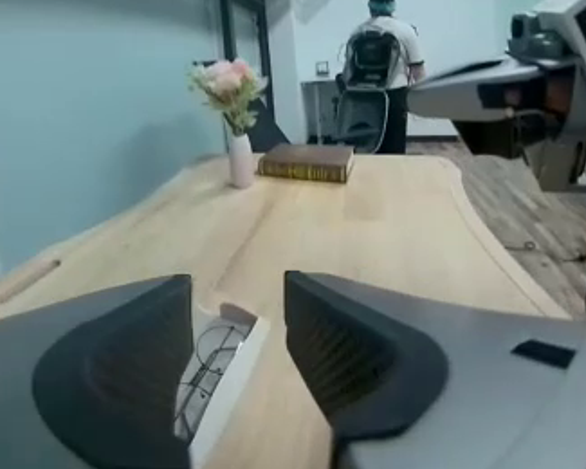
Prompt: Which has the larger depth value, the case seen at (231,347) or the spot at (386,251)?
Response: The spot at (386,251).

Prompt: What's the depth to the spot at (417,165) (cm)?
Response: 70.2 cm.

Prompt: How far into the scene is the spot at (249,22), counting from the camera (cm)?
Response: 182.8 cm.

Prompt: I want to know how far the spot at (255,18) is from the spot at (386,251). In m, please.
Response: 2.504 m.

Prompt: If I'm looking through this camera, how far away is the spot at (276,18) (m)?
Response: 1.960 m.

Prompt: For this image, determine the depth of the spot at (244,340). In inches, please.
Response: 11.1 in.

